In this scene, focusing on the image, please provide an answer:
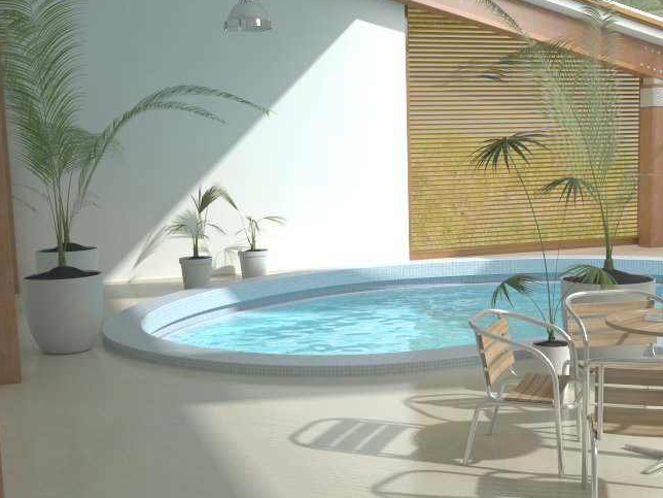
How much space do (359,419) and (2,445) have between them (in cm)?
206

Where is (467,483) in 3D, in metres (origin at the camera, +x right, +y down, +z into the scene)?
(0.66, 1.12, 4.34)

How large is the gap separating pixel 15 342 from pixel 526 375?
148 inches

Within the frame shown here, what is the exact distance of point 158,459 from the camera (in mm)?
4838

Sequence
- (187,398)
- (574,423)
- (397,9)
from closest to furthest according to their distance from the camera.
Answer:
(574,423)
(187,398)
(397,9)

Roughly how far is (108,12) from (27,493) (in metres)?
8.54

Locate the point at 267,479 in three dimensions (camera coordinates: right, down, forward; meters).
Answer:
(-0.32, 1.14, 4.47)

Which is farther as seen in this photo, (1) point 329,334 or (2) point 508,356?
(1) point 329,334

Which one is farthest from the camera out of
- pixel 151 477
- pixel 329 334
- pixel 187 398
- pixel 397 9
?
pixel 397 9

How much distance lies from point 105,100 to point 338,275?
12.3 ft

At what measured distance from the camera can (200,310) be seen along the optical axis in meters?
10.3

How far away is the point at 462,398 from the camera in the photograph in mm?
5853

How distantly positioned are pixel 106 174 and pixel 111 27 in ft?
6.11

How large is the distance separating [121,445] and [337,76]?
8536mm

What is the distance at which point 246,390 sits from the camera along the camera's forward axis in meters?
6.24

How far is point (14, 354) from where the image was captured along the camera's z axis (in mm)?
6624

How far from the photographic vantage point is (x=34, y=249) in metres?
11.7

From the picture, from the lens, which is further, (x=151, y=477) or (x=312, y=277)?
(x=312, y=277)

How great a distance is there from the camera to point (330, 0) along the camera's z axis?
41.5ft

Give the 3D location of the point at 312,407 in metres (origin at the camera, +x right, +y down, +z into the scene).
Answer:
(-0.12, 1.00, 5.75)

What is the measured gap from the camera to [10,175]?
11515 millimetres

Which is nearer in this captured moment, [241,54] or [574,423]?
[574,423]

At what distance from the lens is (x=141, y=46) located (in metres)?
11.9
